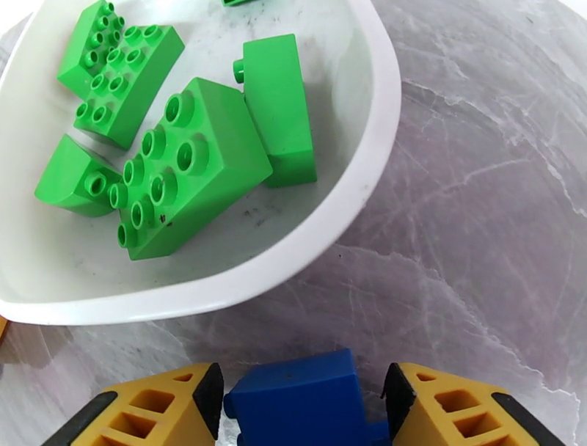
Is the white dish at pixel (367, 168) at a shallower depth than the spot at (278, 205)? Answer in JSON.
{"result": true}

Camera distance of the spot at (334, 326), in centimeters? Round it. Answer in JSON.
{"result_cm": 11}

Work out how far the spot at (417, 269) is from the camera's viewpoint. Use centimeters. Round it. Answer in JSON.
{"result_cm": 11}

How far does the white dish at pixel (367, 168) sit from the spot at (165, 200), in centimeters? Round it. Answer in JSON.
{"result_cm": 6}

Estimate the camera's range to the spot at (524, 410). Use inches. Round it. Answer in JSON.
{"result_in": 2}

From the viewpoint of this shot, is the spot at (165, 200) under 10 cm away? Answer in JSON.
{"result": true}

